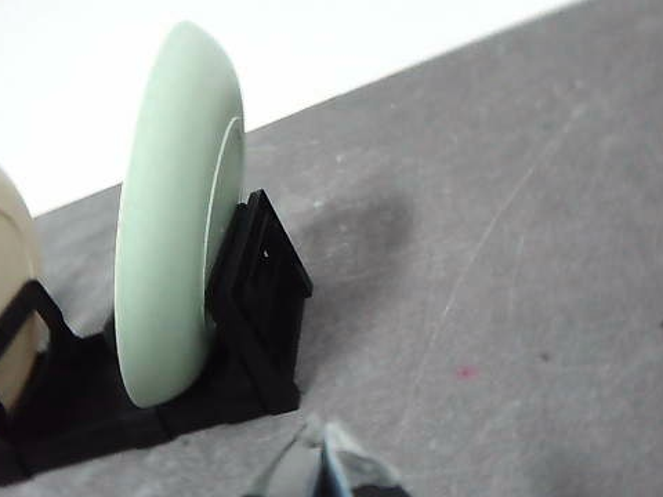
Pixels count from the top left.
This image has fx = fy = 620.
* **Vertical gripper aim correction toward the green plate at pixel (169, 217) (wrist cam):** Up
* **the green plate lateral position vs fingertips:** Left by 0.062 m
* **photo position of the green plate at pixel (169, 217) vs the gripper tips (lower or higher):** Higher
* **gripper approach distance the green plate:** 0.133 m
